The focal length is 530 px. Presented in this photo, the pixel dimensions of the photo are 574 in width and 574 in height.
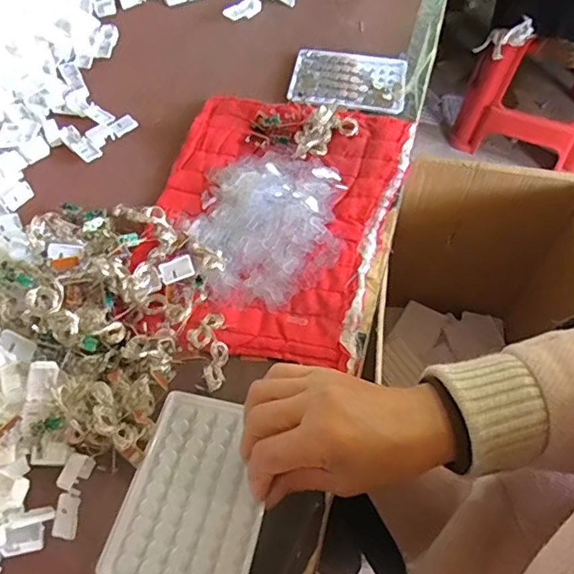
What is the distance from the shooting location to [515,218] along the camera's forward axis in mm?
942

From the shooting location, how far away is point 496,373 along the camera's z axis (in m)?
0.338

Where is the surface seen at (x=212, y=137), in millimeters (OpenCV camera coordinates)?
(-77, -155, 549)

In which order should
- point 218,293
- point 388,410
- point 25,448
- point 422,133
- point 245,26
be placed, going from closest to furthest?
point 388,410 → point 25,448 → point 218,293 → point 245,26 → point 422,133

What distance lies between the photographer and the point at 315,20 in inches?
27.29

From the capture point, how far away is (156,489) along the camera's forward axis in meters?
0.361

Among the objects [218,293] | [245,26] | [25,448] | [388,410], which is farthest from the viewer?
[245,26]

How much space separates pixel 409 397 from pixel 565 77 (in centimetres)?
177.9

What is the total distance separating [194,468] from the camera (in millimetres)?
367

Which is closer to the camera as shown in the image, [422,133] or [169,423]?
[169,423]

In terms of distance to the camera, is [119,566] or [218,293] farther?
[218,293]

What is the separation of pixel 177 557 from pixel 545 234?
86.4 cm

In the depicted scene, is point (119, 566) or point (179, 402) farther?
point (179, 402)

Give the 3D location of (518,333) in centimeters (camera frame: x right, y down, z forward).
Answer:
(50.8, 10.1, 115.4)

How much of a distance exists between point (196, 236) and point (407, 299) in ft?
2.586

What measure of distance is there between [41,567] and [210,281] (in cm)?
23.9

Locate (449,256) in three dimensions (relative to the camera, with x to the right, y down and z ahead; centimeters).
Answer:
(33.1, -6.2, 107.2)

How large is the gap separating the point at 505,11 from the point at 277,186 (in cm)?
118.7

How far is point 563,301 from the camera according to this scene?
1061 millimetres

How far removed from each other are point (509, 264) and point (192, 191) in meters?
0.747

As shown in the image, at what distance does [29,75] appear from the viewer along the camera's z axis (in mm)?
587

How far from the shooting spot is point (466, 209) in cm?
95.0

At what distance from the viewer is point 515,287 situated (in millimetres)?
1082
